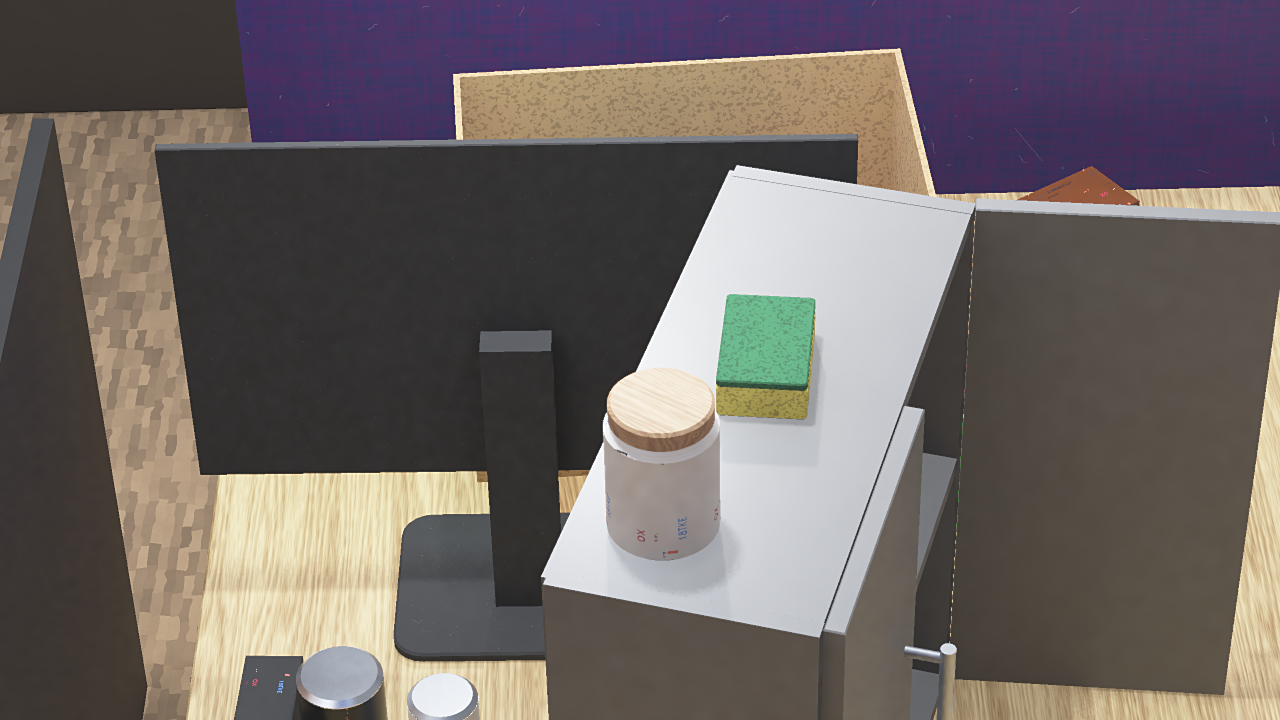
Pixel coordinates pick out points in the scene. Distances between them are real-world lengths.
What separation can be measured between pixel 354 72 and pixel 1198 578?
1.052 metres

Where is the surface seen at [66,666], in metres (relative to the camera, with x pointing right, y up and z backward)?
(-0.539, -0.288, -3.014)

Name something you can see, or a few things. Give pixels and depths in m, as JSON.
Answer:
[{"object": "monitor", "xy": [440, 327], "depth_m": 2.476}]

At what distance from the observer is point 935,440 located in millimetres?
2404

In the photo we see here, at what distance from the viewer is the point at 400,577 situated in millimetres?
2658

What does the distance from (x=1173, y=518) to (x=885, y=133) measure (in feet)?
2.022

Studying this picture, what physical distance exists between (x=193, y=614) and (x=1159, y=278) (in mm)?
1593

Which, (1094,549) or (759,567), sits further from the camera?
(1094,549)

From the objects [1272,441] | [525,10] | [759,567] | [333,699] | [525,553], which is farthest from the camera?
[525,10]

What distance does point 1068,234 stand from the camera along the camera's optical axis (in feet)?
7.458

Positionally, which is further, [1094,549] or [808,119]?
[808,119]

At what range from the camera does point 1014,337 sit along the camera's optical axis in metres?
2.337

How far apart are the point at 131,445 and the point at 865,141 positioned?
1230 mm

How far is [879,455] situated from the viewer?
81.35 inches

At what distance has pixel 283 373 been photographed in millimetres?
2506

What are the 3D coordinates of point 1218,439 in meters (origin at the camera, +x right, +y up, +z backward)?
(0.429, -0.059, -2.379)

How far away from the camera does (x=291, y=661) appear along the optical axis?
8.355 feet

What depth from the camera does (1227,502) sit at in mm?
2417
